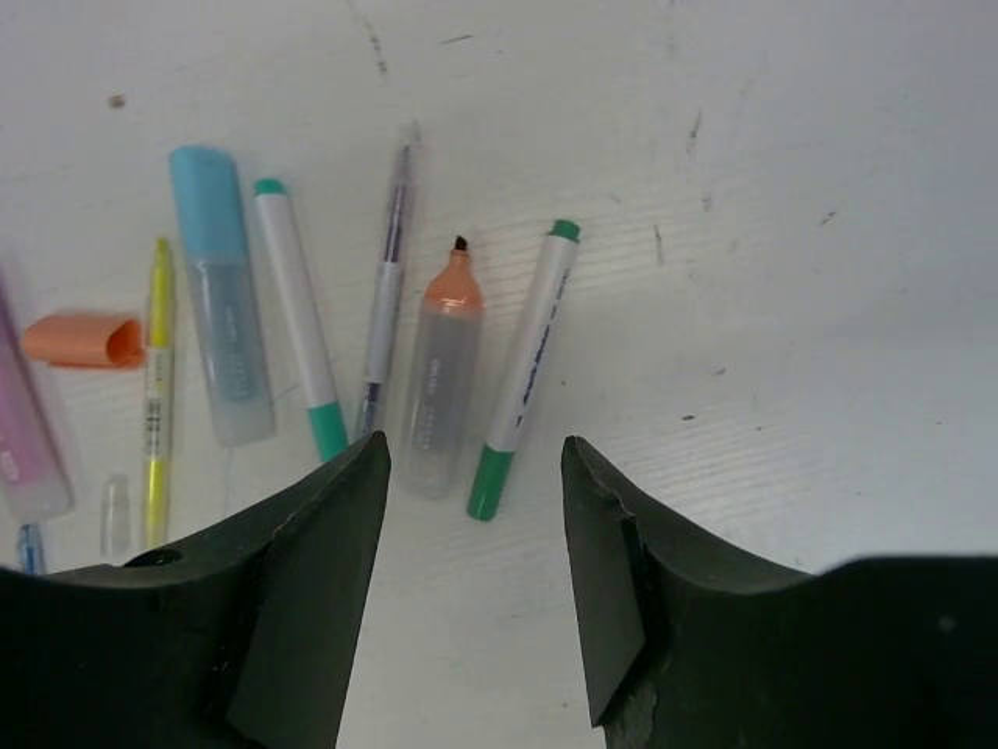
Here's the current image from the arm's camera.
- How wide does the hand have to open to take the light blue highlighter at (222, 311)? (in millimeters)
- 24 millimeters
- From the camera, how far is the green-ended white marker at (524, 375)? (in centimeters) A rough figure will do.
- 25 centimeters
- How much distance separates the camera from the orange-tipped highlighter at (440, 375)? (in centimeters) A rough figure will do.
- 25 centimeters
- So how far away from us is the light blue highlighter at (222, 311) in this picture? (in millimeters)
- 241 millimeters
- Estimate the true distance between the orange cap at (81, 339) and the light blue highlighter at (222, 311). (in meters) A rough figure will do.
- 0.06 meters
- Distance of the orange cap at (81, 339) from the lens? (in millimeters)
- 245 millimeters
